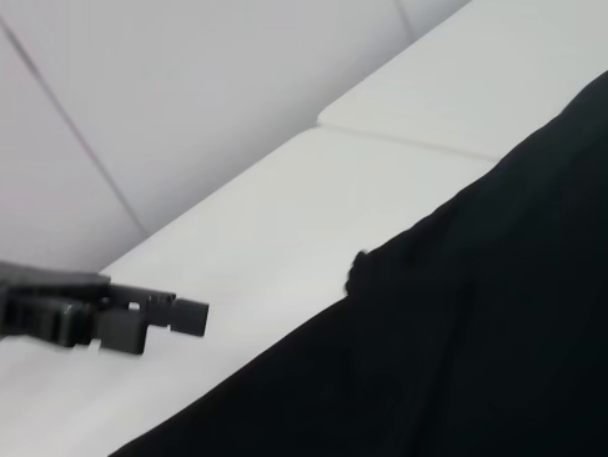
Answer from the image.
### Which is nearer in depth, the cloth seen at [285, 407] or the point at [167, 29]?
The cloth seen at [285, 407].

### Which is nearer in depth, the point at [471, 350] or the point at [322, 312]?
The point at [471, 350].

